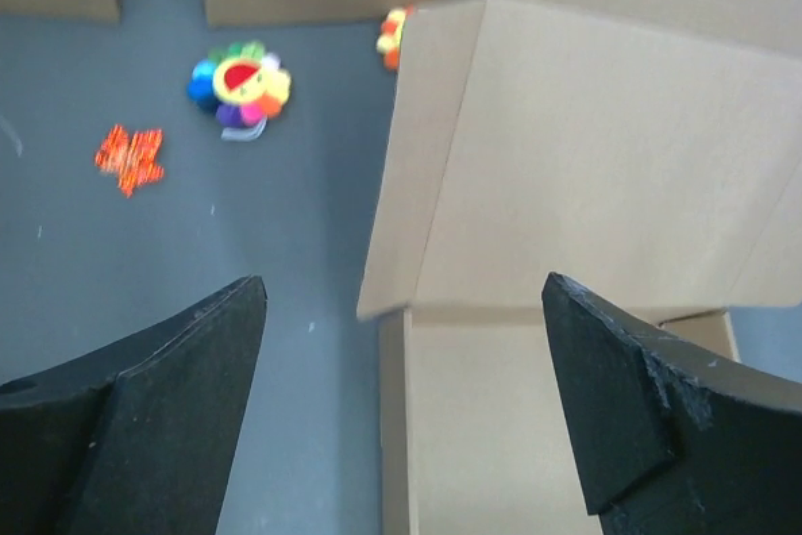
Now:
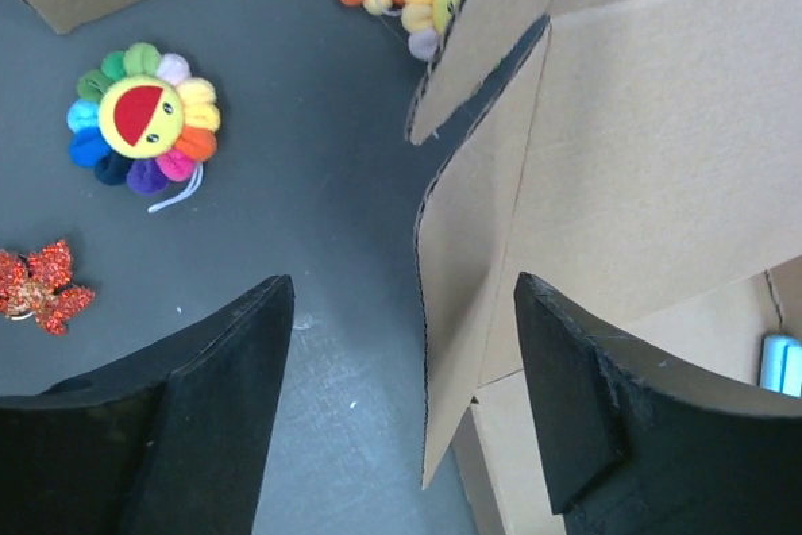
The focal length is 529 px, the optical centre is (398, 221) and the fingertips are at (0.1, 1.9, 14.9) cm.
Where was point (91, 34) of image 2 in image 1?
[228, 34]
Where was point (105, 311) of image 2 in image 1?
[166, 190]
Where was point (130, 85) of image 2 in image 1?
[242, 59]
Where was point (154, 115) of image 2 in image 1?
[249, 80]
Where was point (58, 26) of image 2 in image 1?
[211, 20]
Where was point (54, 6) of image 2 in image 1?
[218, 5]
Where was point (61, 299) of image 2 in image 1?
[141, 169]
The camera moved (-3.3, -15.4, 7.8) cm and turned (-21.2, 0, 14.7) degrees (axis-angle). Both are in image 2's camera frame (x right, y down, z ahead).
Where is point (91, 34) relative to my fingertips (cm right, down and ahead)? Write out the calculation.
Match in image 1: (228, 34)
Lens distortion: small
Without the rotation = (228, 34) rotated by (21.2, 0, -14.7) degrees = (111, -163)
Disparity in y = -163 - 34 = -197 px
Pixels from centre = -163 - 221 = -384 px
Depth = (focal length * move down - pixels from centre * move ahead) / disparity = (529 * (-15.4) - (-384) * 7.8) / (-197) = (-8146.6 - (-2995.2)) / (-197) = -5151.4 / (-197) = 26.1 cm
Right of the camera ≈ -15.4 cm
Down from the camera ≈ -9.3 cm
Offset = (right, down, depth) - fingertips = (-15.4, -9.3, 26.1) - (0.1, 1.9, 14.9) = (-15.5, -11.2, 11.2) cm
Between the fingers? no
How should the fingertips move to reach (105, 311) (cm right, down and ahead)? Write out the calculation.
Match in image 1: (166, 190)
Lens distortion: small
Without the rotation = (166, 190) rotated by (21.2, 0, -14.7) degrees = (122, 50)
Disparity in y = 50 - 311 = -261 px
Pixels from centre = 50 - 221 = -171 px
Depth = (focal length * move down - pixels from centre * move ahead) / disparity = (529 * (-15.4) - (-171) * 7.8) / (-261) = (-8146.6 - (-1333.8)) / (-261) = -6812.8 / (-261) = 26.1 cm
Right of the camera ≈ -14.6 cm
Down from the camera ≈ 4.5 cm
Offset = (right, down, depth) - fingertips = (-14.6, 4.5, 26.1) - (0.1, 1.9, 14.9) = (-14.7, 2.6, 11.2) cm
Between the fingers? no
